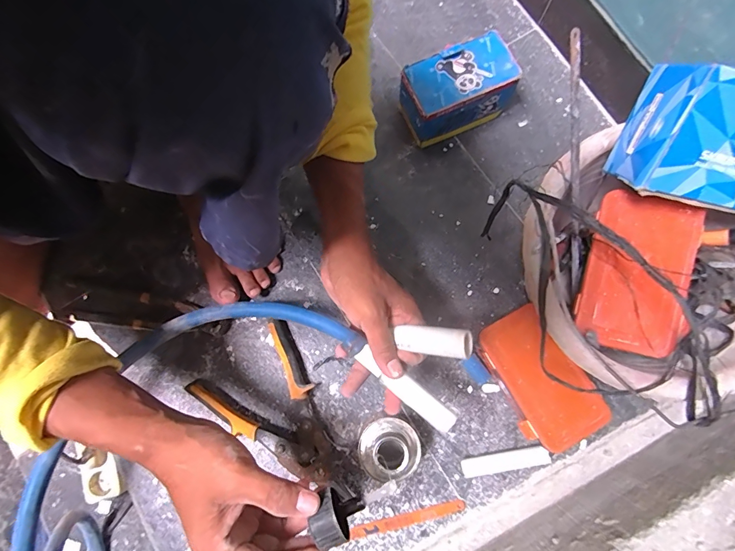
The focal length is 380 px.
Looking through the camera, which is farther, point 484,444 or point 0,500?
point 0,500

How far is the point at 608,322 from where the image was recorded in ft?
1.158

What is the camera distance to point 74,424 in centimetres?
29.8

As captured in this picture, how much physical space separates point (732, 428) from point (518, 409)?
0.216 m

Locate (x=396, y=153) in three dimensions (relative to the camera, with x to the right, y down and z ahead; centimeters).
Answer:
(4.2, -17.6, 55.3)

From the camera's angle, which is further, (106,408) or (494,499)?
(494,499)

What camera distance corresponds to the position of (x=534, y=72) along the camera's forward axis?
57.3cm

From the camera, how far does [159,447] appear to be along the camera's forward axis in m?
0.305

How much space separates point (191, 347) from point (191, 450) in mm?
220

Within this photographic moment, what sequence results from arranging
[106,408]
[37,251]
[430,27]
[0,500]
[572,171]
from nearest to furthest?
[106,408]
[572,171]
[37,251]
[430,27]
[0,500]

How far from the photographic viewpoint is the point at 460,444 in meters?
0.462

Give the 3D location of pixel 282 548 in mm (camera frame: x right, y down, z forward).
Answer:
(-68, 219, 307)

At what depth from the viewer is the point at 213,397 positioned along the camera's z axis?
46.4 cm

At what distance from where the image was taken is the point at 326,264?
0.384 m

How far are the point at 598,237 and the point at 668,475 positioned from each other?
248mm

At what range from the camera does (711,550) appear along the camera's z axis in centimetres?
31.7

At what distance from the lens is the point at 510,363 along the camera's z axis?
16.37 inches

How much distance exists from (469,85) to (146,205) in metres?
0.470

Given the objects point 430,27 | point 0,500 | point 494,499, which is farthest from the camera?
point 0,500

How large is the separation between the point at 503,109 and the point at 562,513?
50.7 centimetres

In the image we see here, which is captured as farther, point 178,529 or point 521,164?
point 521,164

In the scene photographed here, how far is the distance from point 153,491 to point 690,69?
670 mm

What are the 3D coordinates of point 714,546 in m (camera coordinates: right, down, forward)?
(0.287, 0.224, 0.317)
